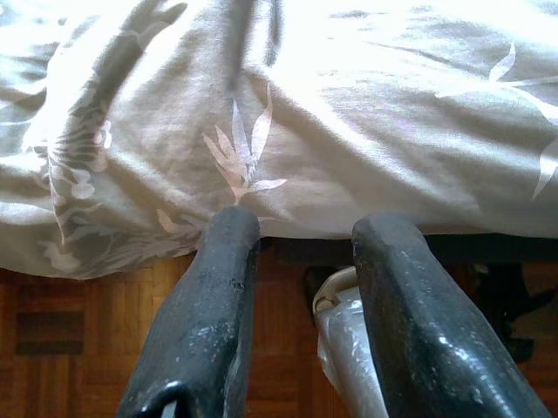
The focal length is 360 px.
which is nearer, pixel 150,76 or pixel 513,230

Pixel 150,76.

Which is the far one, pixel 374,151 or pixel 525,226?

Pixel 525,226.

Report the depth value at pixel 37,16. Give it in inches.

8.1 inches.

what depth is pixel 506,183 at
Give it in inches.

7.8 inches.

How far is it from pixel 150,76 over to pixel 513,230? Give it in inches.

9.6 inches.

Estimate, in the real 3D scene, the distance from pixel 374,151 to pixel 30,25. Give it in inches.

8.4 inches.

